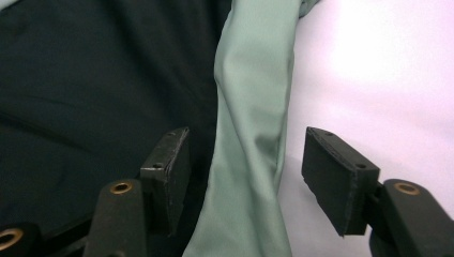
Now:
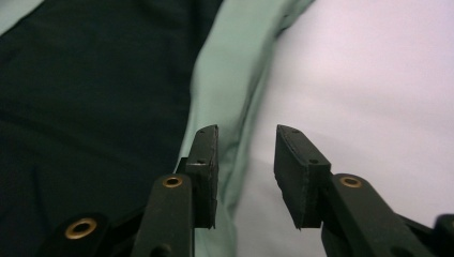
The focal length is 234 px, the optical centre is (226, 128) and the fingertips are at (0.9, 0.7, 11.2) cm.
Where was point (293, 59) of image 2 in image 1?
[313, 55]
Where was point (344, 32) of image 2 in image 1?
[364, 27]
